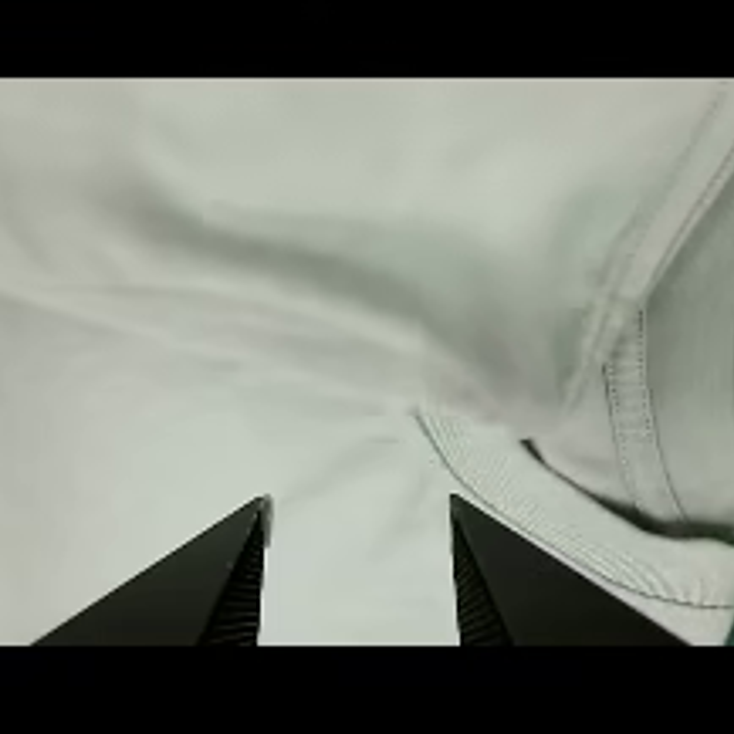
Q: What's the distance to the surface at (404, 285) from the camera position?
(A) 18 centimetres
(B) 10 centimetres
A: A
Q: I need the actual distance from the surface at (404, 285) to the surface at (120, 353), not the on-screen one.
(A) 8 centimetres
(B) 4 centimetres
A: A
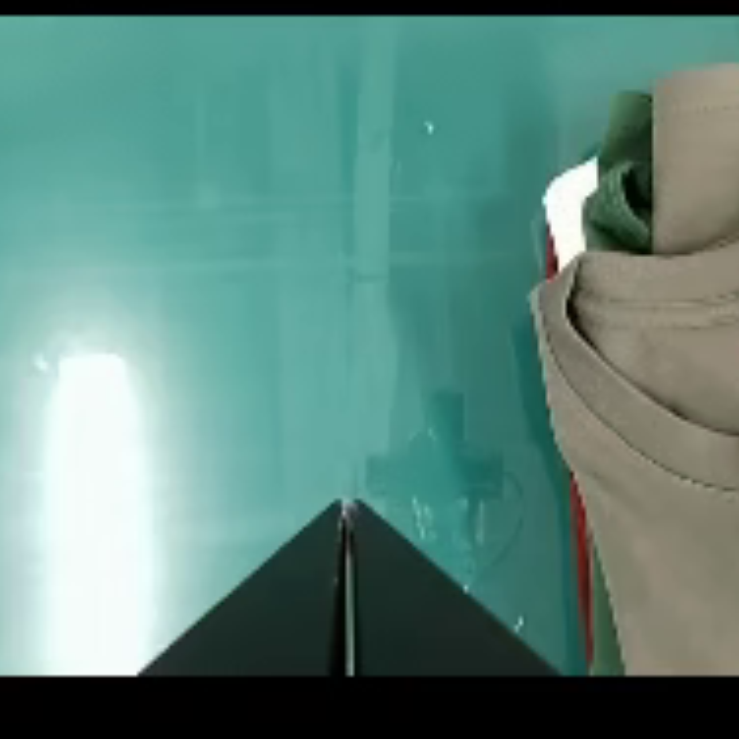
Q: What's the distance to the surface at (119, 548) from the camera position?
(A) 100 centimetres
(B) 47 centimetres
A: B
Q: I need the actual distance from the surface at (737, 336) to the surface at (119, 548), not the on-screen one.
(A) 31 centimetres
(B) 53 centimetres
(C) 19 centimetres
A: A
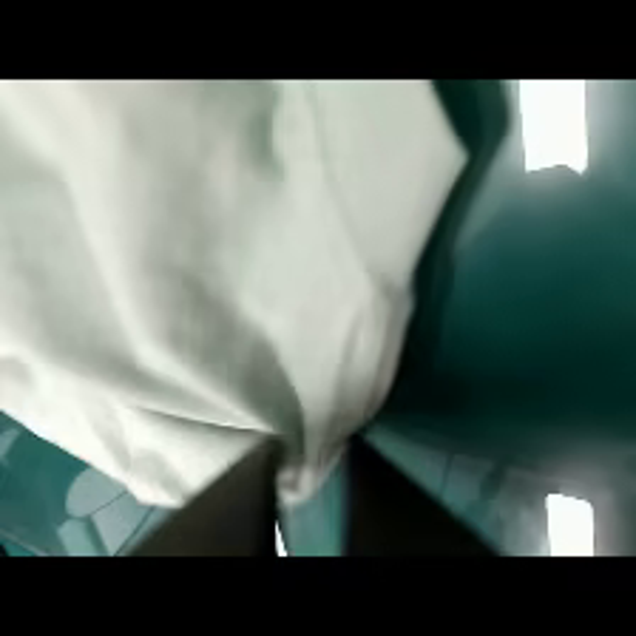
Q: What's the distance to the surface at (251, 515) from the camera position?
(A) 19 centimetres
(B) 12 centimetres
(C) 30 centimetres
(D) 7 centimetres
A: B
Q: I need the actual distance from the surface at (197, 538) to the surface at (450, 529), not the on-screen one.
(A) 4 centimetres
(B) 8 centimetres
A: A
